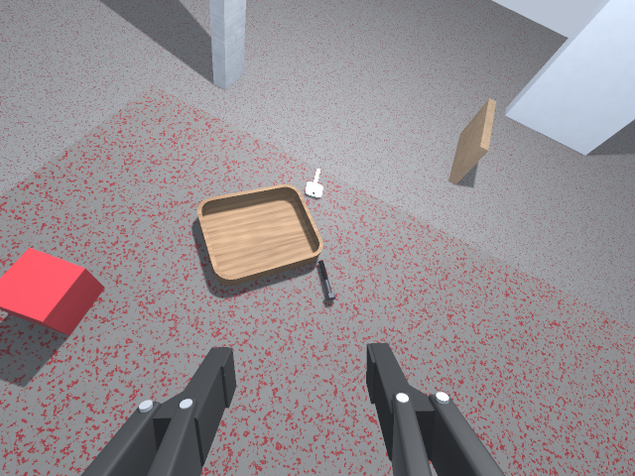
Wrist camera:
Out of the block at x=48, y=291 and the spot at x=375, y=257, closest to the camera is the block at x=48, y=291.
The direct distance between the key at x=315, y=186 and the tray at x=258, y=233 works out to 127 millimeters.
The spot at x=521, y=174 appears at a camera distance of 2092 millimeters.
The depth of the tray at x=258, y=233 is 439 millimeters.
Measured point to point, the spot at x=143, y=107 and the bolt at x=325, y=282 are 407 millimeters apart.
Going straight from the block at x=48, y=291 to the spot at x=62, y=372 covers 87 millimeters.
